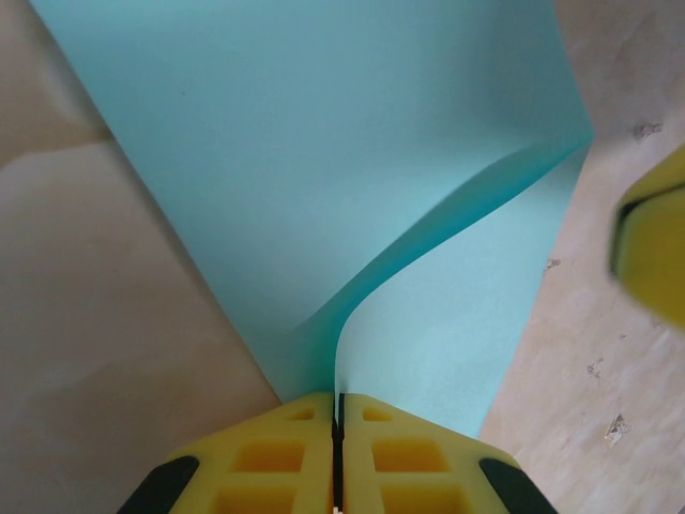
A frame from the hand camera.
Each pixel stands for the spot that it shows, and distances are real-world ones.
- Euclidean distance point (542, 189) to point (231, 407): 92 mm.
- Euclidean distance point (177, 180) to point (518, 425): 123 mm.
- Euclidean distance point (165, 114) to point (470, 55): 63 mm.
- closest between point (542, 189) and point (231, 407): Point (231, 407).
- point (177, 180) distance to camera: 68 mm.
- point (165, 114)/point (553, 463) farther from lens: Point (553, 463).
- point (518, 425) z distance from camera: 131 mm.
